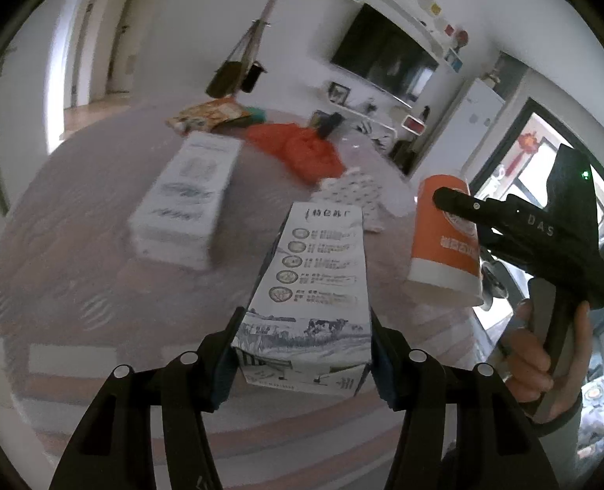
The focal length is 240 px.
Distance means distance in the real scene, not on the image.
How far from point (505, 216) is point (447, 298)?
0.247 feet

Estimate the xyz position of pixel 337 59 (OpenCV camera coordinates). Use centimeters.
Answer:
(26.1, -140.6, 140.5)

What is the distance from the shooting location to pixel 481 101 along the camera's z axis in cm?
170.2

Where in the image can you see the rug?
(89, 246)

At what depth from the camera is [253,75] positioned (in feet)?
3.856

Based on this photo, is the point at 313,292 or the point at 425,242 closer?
the point at 313,292

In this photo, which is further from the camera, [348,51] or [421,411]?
[348,51]

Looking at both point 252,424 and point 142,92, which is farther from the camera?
point 142,92

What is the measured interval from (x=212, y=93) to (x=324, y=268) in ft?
4.722

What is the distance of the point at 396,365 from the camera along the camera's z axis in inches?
2.70

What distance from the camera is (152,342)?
0.105 meters

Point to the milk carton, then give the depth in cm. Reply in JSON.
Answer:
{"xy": [317, 273], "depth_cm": 11.1}

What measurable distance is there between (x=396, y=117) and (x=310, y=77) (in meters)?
1.050

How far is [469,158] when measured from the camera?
214.7cm

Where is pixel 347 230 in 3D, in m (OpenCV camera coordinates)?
(0.026, -0.009, 0.136)

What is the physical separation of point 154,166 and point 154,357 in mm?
179

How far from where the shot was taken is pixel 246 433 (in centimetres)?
9.3

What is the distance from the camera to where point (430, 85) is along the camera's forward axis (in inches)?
72.86

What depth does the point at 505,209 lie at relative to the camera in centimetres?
12.1
